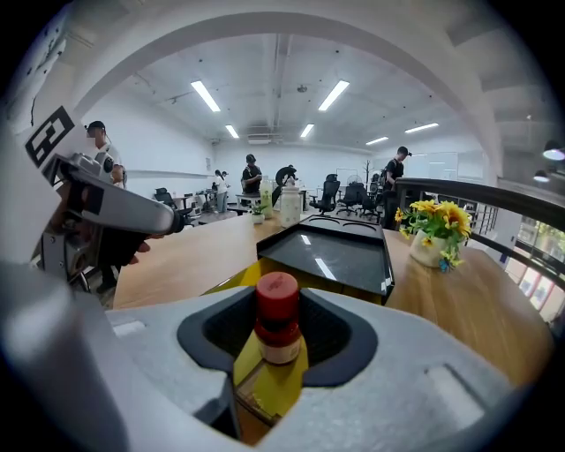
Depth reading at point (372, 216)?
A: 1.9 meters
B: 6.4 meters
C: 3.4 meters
C
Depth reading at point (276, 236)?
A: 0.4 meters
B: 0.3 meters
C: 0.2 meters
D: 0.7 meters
B
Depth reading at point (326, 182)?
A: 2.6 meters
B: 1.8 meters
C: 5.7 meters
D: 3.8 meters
A
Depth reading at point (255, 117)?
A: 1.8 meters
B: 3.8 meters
B
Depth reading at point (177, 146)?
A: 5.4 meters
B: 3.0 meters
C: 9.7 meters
B
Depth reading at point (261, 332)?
0.1 meters.
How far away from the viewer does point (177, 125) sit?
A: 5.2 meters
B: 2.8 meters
B
